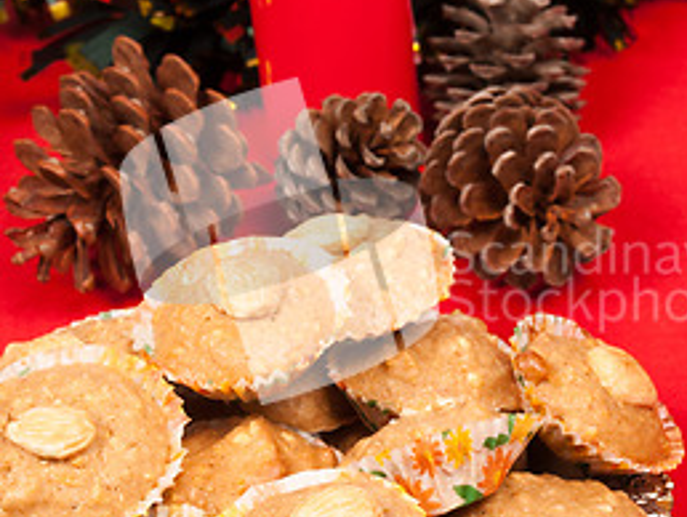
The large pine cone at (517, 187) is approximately 5.9cm in width.
